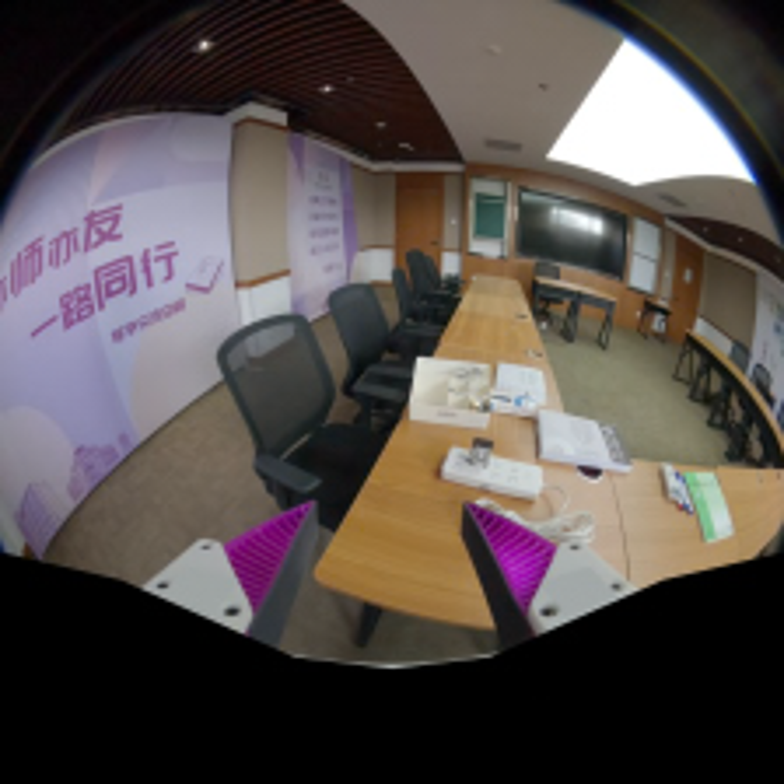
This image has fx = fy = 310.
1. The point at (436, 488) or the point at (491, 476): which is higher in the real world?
the point at (491, 476)
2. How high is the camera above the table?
0.490 metres
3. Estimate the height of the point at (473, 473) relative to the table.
0.029 metres
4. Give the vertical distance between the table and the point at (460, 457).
0.027 metres
